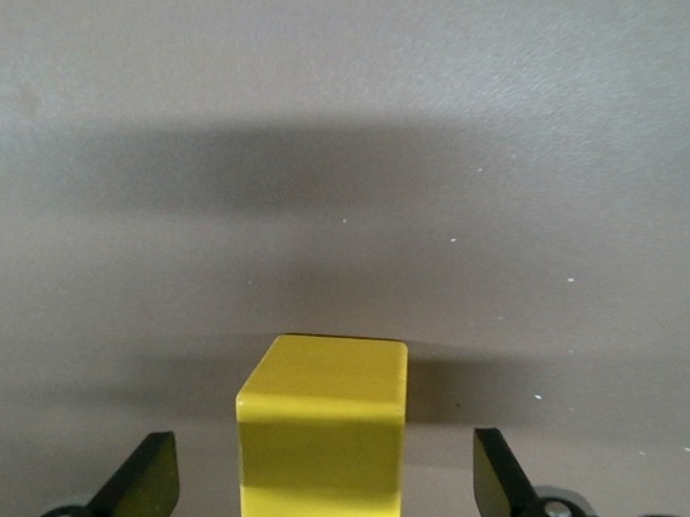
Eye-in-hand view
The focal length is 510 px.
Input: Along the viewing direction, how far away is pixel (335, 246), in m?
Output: 0.190 m
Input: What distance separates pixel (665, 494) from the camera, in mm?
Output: 196 mm
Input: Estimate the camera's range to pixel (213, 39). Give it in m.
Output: 0.178 m
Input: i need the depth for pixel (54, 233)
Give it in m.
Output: 0.204 m
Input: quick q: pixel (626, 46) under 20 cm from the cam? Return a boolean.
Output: True
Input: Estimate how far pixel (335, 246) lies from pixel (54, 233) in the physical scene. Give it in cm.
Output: 11.4 cm
